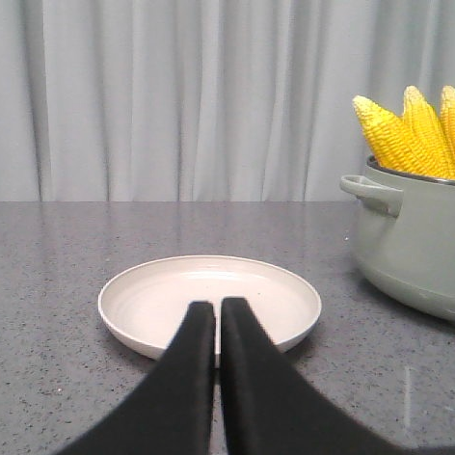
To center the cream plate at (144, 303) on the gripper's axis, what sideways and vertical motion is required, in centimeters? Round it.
You'd move 6 cm left and 17 cm down.
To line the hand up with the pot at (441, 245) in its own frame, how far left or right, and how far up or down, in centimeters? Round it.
You'd move 19 cm right and 11 cm down.
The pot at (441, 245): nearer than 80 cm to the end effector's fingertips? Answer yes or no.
Yes
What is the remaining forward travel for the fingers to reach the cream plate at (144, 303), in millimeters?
That'd be 275 mm.
